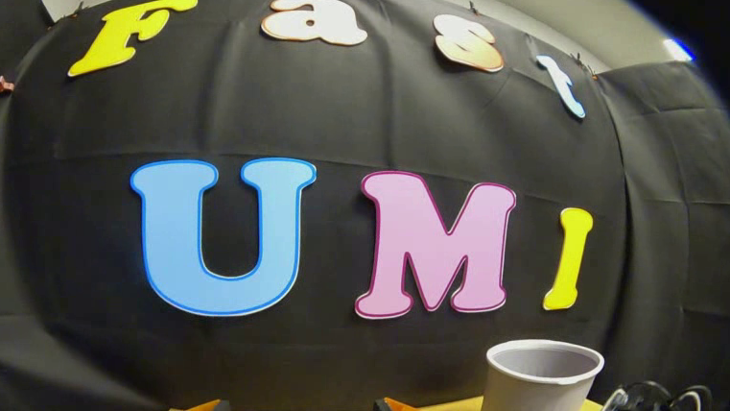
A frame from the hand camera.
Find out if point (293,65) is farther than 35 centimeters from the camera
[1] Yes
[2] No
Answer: [1] Yes
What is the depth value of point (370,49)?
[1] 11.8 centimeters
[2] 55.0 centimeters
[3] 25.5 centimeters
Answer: [2] 55.0 centimeters
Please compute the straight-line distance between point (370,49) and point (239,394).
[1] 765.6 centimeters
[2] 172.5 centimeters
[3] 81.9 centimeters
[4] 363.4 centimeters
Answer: [3] 81.9 centimeters
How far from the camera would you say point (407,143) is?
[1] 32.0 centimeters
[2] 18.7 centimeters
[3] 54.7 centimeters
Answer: [3] 54.7 centimeters
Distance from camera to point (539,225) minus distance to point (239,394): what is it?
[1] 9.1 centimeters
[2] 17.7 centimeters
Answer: [2] 17.7 centimeters
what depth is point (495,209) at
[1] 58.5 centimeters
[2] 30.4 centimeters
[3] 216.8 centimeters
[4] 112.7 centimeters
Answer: [1] 58.5 centimeters
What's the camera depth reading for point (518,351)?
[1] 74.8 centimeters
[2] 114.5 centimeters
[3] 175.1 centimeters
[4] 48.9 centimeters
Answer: [4] 48.9 centimeters
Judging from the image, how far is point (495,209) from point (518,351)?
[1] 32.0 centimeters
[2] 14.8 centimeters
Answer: [1] 32.0 centimeters
